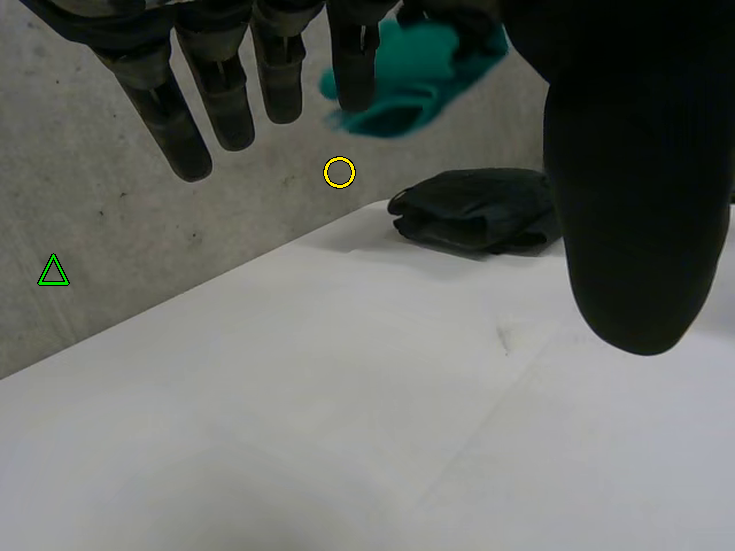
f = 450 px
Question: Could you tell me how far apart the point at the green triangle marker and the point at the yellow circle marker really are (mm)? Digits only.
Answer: 529

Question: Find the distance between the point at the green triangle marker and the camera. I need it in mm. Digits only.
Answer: 582

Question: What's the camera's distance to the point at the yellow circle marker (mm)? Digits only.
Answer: 921

